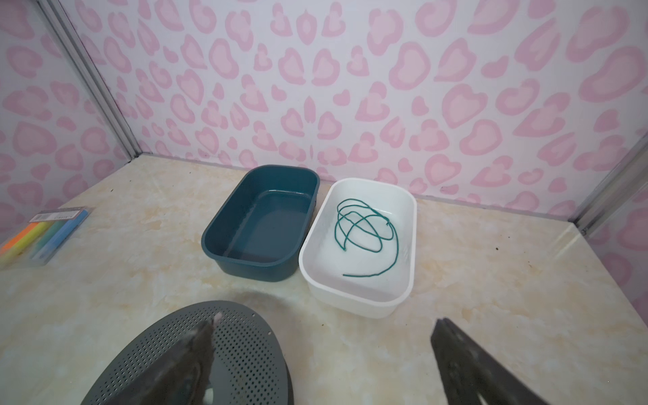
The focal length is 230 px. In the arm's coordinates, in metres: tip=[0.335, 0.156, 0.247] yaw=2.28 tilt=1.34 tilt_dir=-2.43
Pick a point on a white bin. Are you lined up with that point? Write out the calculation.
White bin: pixel (350, 308)
Going straight down, the gripper lands: below the picture
Offset right in the picture ≈ 0.034 m
Offset up in the picture ≈ 0.115 m
Picture right, in the arm's axes = (cos(yaw), sin(yaw)) = (cos(2.28), sin(2.28)) = (-0.651, 0.759)
Picture up, in the arm's axes = (-sin(yaw), cos(yaw)) = (-0.759, -0.651)
Move = offset right × picture right + offset up × picture up = 0.034 × (-0.651, 0.759) + 0.115 × (-0.759, -0.651) = (-0.109, -0.049) m
Target = tip + move = (0.335, 0.156) + (-0.109, -0.049) = (0.226, 0.107) m
Distance to move = √((-0.109)² + (-0.049)²) = 0.120 m
Lined up (within 0.02 m)? 0.120 ≥ 0.02, so no
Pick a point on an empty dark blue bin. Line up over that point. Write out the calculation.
Empty dark blue bin: pixel (252, 271)
Going straight down, the gripper lands: below the picture
Offset right in the picture ≈ -0.110 m
Offset up in the picture ≈ 0.165 m
Picture right, in the arm's axes = (cos(yaw), sin(yaw)) = (cos(2.28), sin(2.28)) = (-0.651, 0.759)
Picture up, in the arm's axes = (-sin(yaw), cos(yaw)) = (-0.759, -0.651)
Move = offset right × picture right + offset up × picture up = -0.110 × (-0.651, 0.759) + 0.165 × (-0.759, -0.651) = (-0.054, -0.191) m
Target = tip + move = (0.335, 0.156) + (-0.054, -0.191) = (0.281, -0.035) m
Distance to move = √((-0.054)² + (-0.191)²) = 0.198 m
Already lined up (within 0.02 m)? 0.198 ≥ 0.02, so no
